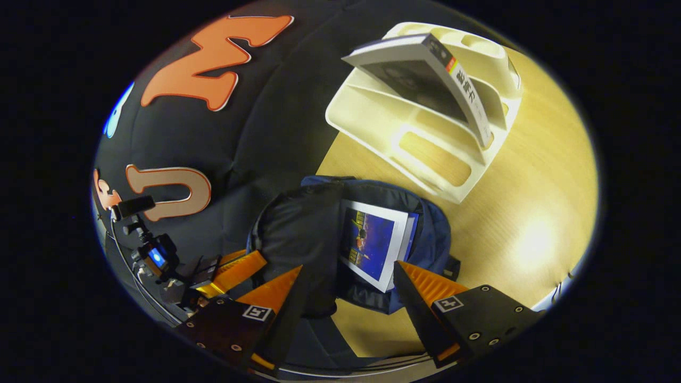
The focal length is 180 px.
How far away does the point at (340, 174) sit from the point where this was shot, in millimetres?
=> 512 mm
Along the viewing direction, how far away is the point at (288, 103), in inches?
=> 14.9 in
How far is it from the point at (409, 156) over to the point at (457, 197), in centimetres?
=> 13.9 cm
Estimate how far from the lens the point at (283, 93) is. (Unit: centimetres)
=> 35.0 cm
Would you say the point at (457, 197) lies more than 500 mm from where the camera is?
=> no
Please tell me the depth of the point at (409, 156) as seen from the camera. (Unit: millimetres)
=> 332 mm
